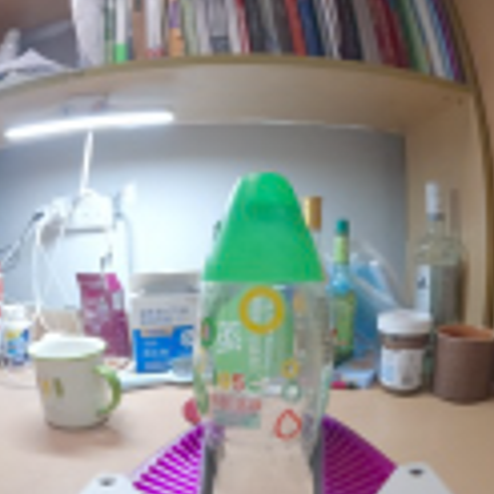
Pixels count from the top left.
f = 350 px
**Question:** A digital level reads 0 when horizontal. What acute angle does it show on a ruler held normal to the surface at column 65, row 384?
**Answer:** around 7 degrees

